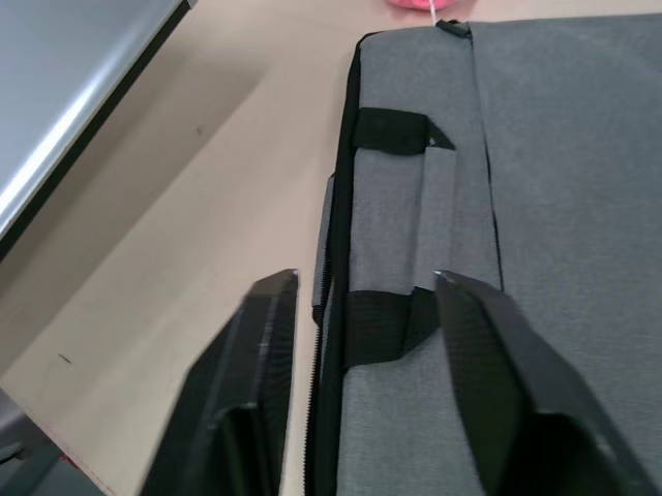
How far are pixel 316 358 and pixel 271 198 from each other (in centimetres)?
11.0

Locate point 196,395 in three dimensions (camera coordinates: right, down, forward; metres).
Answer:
(-0.021, 0.023, 0.062)

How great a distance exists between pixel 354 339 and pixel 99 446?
0.450 ft

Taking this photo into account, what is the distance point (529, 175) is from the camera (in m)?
0.237

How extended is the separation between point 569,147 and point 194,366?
0.841ft

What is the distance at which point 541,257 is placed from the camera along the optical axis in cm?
20.9

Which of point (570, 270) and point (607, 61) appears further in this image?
point (607, 61)

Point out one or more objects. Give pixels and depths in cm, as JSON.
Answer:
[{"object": "black handle strap", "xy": [383, 327], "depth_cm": 19.8}]

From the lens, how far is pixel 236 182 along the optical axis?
0.278 meters

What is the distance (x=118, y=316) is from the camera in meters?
0.236

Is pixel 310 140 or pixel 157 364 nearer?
pixel 157 364

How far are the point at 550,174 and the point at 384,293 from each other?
0.124 meters

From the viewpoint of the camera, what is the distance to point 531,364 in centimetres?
6.4

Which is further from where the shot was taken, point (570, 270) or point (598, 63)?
point (598, 63)

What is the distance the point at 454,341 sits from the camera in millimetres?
90

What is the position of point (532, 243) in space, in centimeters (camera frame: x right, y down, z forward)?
(10.7, 0.0, 21.3)

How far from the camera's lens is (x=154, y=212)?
0.893 feet

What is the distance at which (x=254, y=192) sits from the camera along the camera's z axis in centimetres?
27.1
